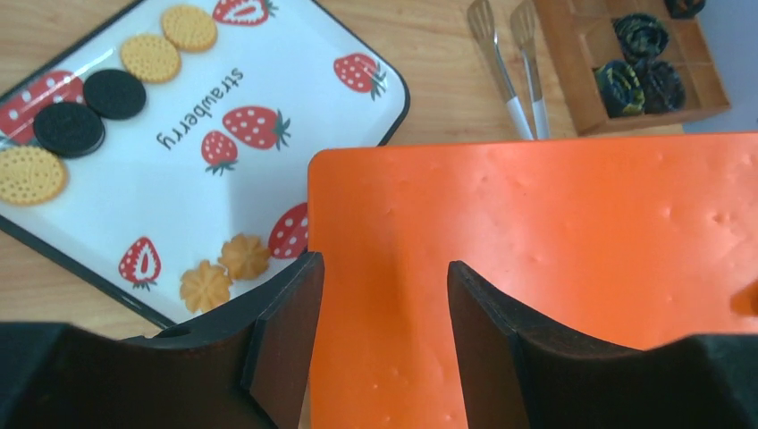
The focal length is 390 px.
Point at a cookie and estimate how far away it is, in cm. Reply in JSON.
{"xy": [32, 172], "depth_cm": 29.8}
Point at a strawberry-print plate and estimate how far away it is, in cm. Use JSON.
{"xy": [182, 197], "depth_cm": 34.5}
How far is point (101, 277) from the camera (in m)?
0.304
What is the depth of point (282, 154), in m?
0.390
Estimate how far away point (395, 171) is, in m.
0.246
